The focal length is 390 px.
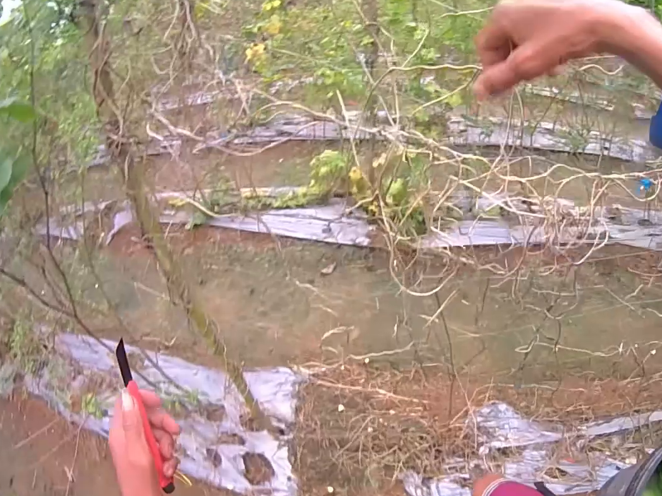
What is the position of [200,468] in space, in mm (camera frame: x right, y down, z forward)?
(-575, 837, 1310)

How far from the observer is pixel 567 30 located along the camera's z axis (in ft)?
0.671

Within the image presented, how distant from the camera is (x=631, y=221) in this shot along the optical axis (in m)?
2.056

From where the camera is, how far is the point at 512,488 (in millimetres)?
601

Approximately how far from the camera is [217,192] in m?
2.495

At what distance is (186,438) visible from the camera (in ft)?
4.479

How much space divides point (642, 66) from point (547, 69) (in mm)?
72

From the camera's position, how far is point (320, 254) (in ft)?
7.440

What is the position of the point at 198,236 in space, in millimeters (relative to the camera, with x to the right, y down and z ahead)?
(-896, -89, 2493)

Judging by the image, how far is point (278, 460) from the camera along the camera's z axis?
4.278ft

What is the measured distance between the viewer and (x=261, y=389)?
1518 millimetres

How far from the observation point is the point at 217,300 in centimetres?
216.7

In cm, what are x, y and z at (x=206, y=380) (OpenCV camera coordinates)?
(-57.2, 54.8, 157.2)

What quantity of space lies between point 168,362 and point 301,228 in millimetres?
1132
